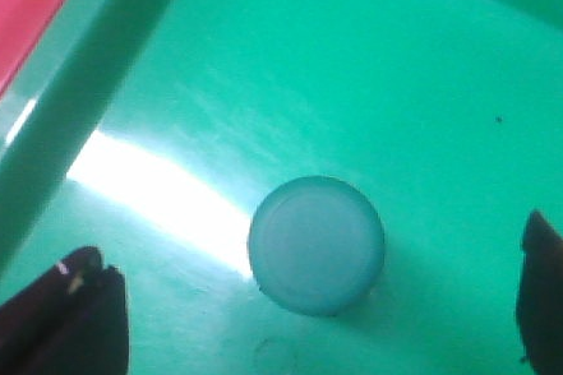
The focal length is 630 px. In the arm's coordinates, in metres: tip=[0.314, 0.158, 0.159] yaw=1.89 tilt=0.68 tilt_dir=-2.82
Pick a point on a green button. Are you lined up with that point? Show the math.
Green button: pixel (315, 242)
Going straight down, the gripper lands at: (321, 300)
Error right in the picture ≈ -0.001 m
Error up in the picture ≈ 0.015 m
Picture right, in the arm's axes = (cos(yaw), sin(yaw)) = (cos(1.89), sin(1.89)) = (-0.314, 0.949)
Picture up, in the arm's axes = (-sin(yaw), cos(yaw)) = (-0.949, -0.314)
Move = error right * picture right + error up * picture up = -0.001 * (-0.314, 0.949) + 0.015 * (-0.949, -0.314) = (-0.014, -0.006) m
Target = tip + move = (0.314, 0.158) + (-0.014, -0.006) = (0.300, 0.152) m
Length of the move = sqrt((-0.014)^2 + (-0.006)^2) = 0.015 m
Lined up (within 0.02 m)? 0.015 < 0.02, so yes
